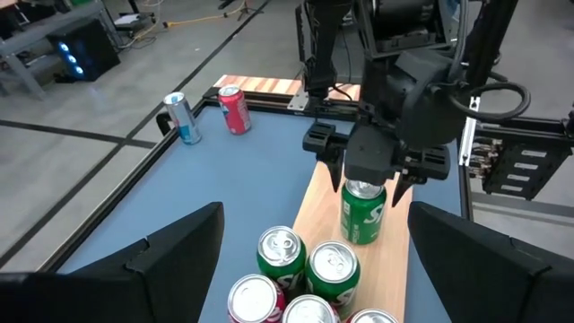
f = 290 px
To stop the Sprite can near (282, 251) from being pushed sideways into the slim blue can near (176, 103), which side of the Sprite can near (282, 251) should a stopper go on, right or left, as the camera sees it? Left
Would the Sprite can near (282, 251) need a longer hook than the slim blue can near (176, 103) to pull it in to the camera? No
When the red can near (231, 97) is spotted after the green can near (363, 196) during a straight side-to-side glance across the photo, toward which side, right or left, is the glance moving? Left
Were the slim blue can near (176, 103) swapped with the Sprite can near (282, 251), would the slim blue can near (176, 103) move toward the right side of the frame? Yes
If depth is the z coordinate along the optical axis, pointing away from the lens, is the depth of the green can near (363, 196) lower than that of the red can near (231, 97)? Yes
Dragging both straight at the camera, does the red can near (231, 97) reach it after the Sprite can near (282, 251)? Yes
